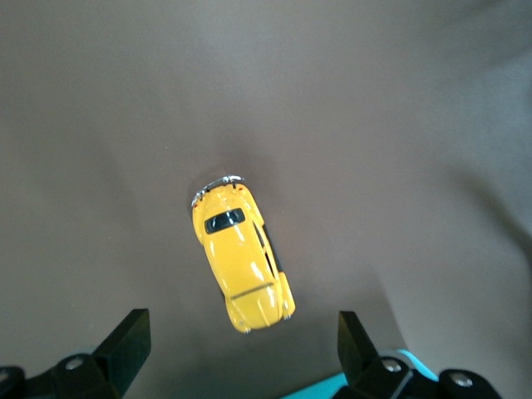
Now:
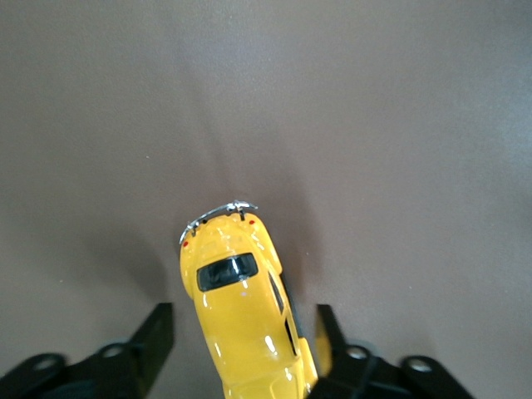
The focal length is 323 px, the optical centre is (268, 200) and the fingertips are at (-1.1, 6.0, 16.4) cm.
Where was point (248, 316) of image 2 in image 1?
[238, 249]
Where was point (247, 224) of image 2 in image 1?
[237, 190]
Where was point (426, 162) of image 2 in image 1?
[366, 142]
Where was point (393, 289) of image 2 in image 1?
[347, 237]
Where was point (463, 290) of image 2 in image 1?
[399, 236]
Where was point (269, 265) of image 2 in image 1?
[254, 218]
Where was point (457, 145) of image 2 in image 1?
[387, 129]
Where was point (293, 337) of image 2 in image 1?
[272, 264]
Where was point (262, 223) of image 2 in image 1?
[248, 189]
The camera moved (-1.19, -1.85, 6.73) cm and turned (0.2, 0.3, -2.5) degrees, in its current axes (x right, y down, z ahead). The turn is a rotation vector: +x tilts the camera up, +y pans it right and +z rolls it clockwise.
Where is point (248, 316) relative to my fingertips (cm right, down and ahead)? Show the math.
In image 1: (238, 249)
Lens distortion: small
With the camera's turn undone = (238, 249) rotated by (-0.2, -0.3, 2.5) degrees = (234, 249)
Disparity in y = 249 - 316 = -67 px
Pixels from centre = 249 - 200 = 49 px
Depth = (focal length * move down - pixels from centre * move ahead) / disparity = (323 * (-1.85) - 49 * 6.73) / (-67) = (-597.55 - 329.77) / (-67) = -927.32 / (-67) = 13.8 cm
Right of the camera = (x - centre x) * depth / focal length = (248 - 268) * 13.8 / 323 = -0.9 cm
Down from the camera = (y - centre y) * depth / focal length = (316 - 200) * 13.8 / 323 = 5.0 cm
Offset = (right, down, depth) - fingertips = (-0.9, 5.0, 13.8) - (-1.1, 6.0, 16.4) = (0.2, -1.0, -2.6) cm
Between the fingers? maybe
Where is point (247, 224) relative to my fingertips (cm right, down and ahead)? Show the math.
In image 1: (237, 190)
Lens distortion: small
With the camera's turn undone = (237, 190) rotated by (-0.2, -0.3, 2.5) degrees = (236, 190)
Disparity in y = 190 - 224 = -34 px
Pixels from centre = 190 - 200 = -10 px
Depth = (focal length * move down - pixels from centre * move ahead) / disparity = (323 * (-1.85) - (-10) * 6.73) / (-34) = (-597.55 - (-67.3)) / (-34) = -530.25 / (-34) = 15.6 cm
Right of the camera = (x - centre x) * depth / focal length = (247 - 268) * 15.6 / 323 = -1.0 cm
Down from the camera = (y - centre y) * depth / focal length = (224 - 200) * 15.6 / 323 = 1.2 cm
Offset = (right, down, depth) - fingertips = (-1.0, 1.2, 15.6) - (-1.1, 6.0, 16.4) = (0.1, -4.8, -0.8) cm
Between the fingers? no
